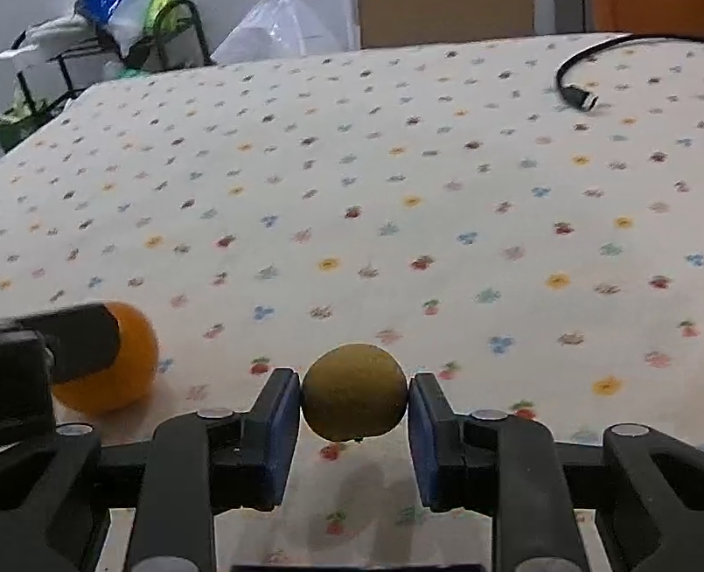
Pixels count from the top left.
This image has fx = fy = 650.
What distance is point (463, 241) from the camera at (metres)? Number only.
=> 0.253
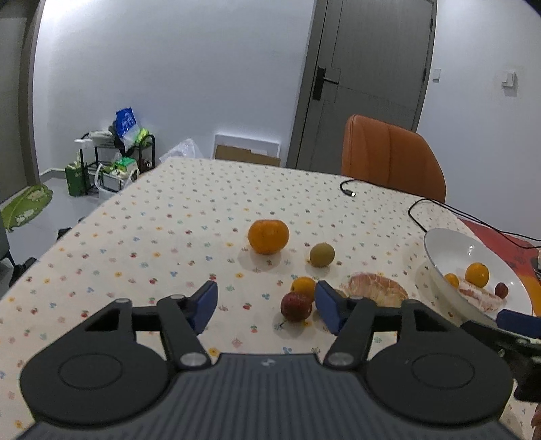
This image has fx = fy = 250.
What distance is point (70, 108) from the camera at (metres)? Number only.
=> 1.531
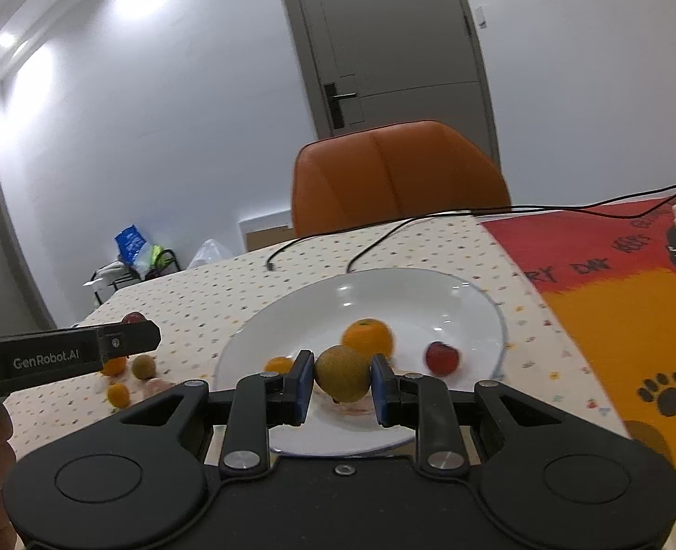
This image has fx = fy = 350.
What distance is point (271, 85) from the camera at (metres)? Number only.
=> 1.531
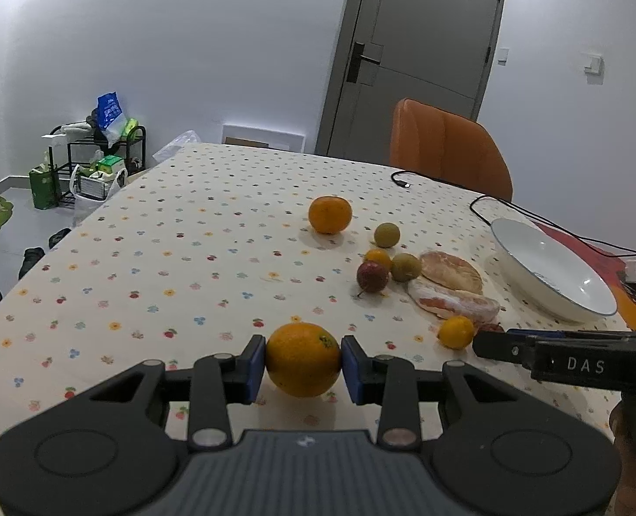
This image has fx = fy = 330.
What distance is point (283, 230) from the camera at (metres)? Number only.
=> 0.318
